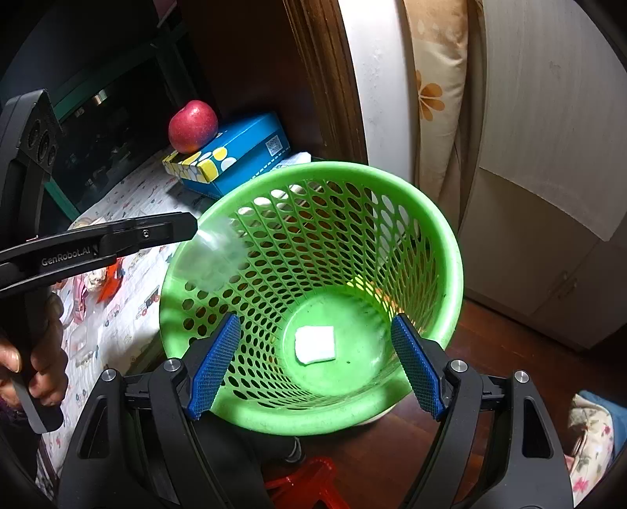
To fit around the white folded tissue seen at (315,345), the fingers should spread seven centimetres.
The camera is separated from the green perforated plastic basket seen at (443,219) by eighteen centimetres.
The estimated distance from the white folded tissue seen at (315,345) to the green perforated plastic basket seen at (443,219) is twenty-eight centimetres.
